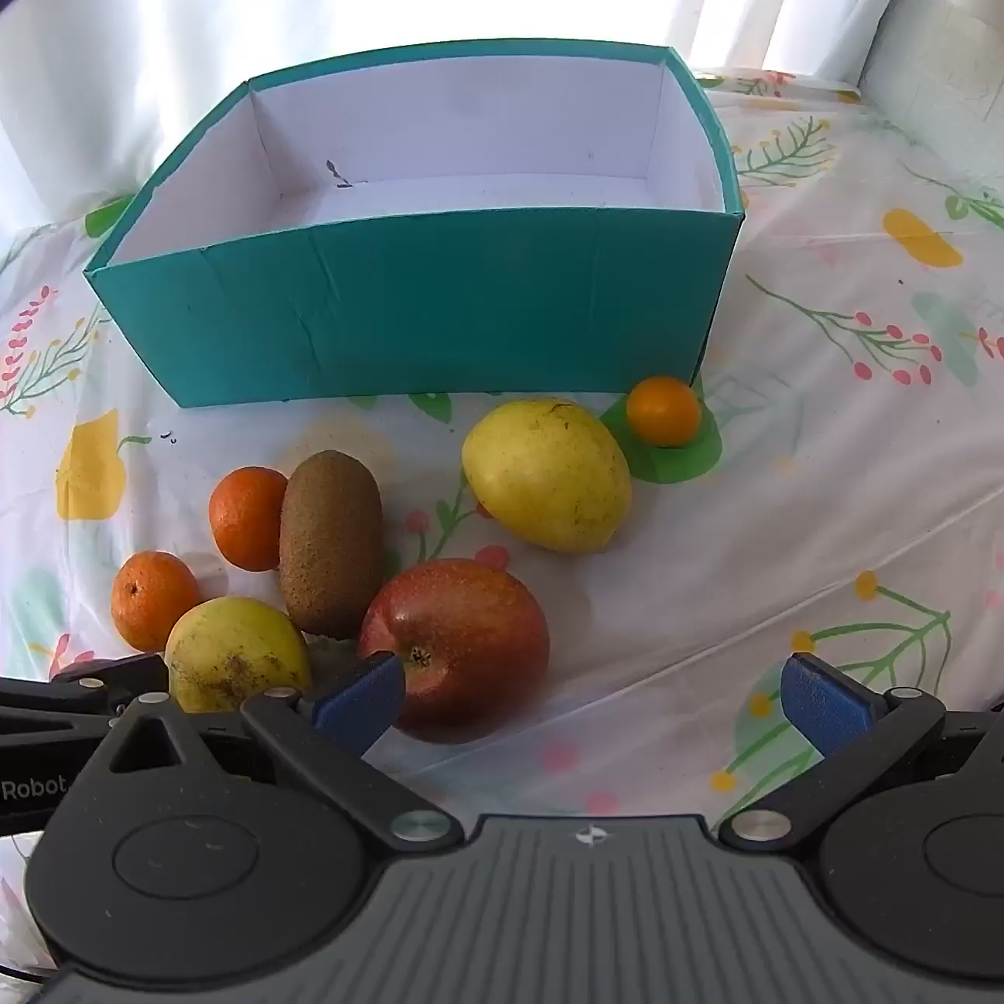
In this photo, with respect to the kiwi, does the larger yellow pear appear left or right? right
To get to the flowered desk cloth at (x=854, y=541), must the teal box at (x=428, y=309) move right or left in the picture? right
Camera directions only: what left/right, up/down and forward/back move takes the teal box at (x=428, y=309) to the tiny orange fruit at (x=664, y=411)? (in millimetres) right 97; down 38; forward 31
